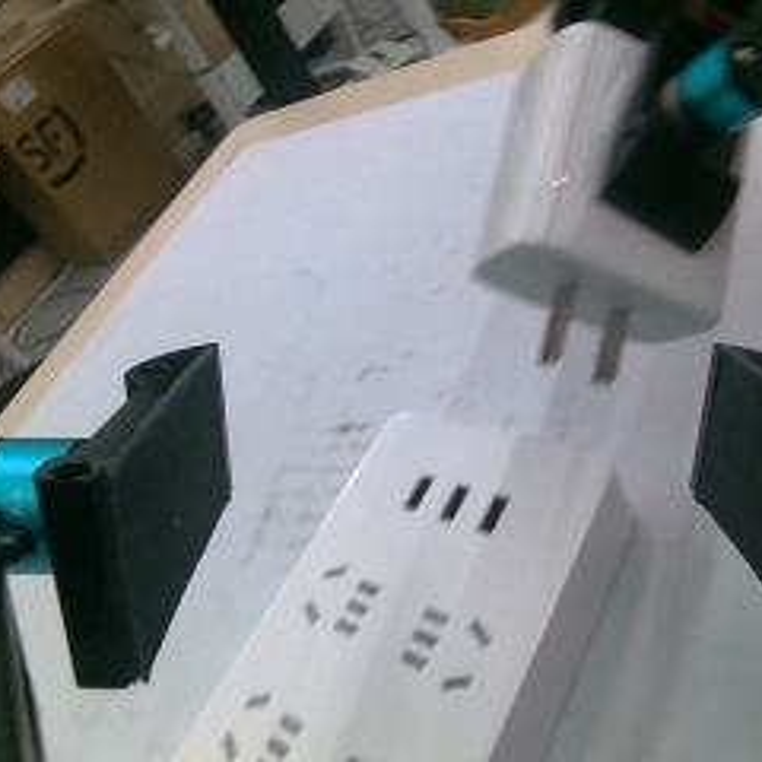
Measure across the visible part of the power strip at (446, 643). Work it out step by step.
True size: about 8.9 cm
Edge pixels: (304, 555), (558, 712)
Apparent size = sqrt((558 - 304)^2 + (712 - 555)^2) = 299 px
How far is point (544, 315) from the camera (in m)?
0.296
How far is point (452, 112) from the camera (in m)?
0.469
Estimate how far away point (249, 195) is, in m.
0.529
